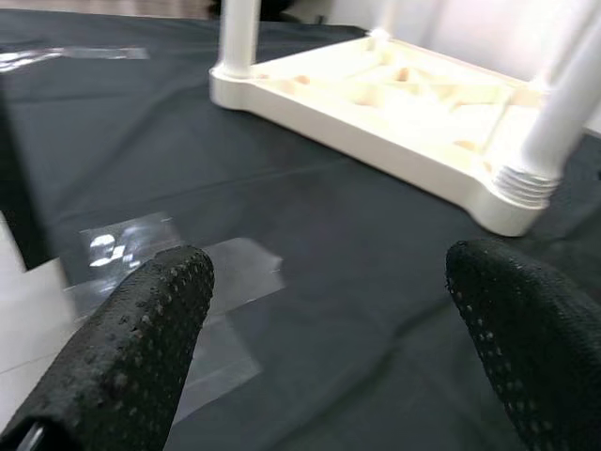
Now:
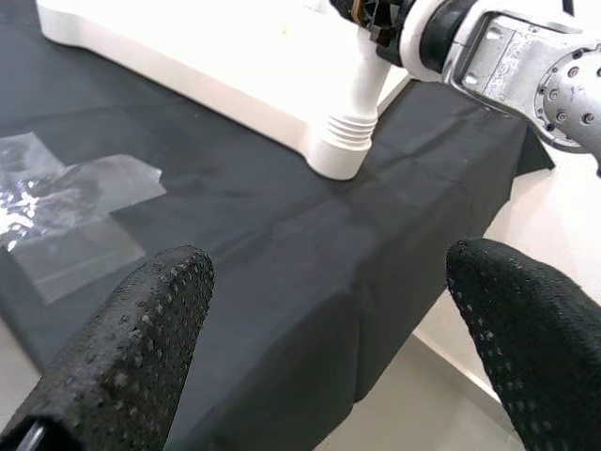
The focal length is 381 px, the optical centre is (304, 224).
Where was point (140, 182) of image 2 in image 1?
[257, 274]
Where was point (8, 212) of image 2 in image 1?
hidden
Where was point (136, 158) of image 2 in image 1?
[255, 243]
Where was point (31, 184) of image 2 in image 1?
hidden
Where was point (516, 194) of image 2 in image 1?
out of view
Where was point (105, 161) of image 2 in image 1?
[225, 245]
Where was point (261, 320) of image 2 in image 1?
out of view
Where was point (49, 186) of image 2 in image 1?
hidden
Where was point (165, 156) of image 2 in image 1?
[284, 241]
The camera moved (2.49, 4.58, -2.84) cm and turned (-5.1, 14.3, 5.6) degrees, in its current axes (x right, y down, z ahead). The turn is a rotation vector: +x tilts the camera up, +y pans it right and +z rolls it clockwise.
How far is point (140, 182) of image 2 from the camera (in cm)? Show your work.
In image 1: (257, 274)
Lens distortion: small
Corrected for the turn = (257, 274) rotated by (5.1, -14.3, -5.6) degrees = (160, 251)
Disparity in y = 251 - 182 = 69 px
Pixels from centre = 251 - 224 = 27 px
Depth = (focal length × move down - pixels from centre × move ahead) / disparity = (381 × 4.58 - 27 × (-2.84)) / 69 = (1744.98 - (-76.68)) / 69 = 1821.66 / 69 = 26.4 cm
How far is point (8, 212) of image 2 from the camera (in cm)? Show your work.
In image 1: hidden, so can't triangulate
Estimated depth ≈ 21.4 cm
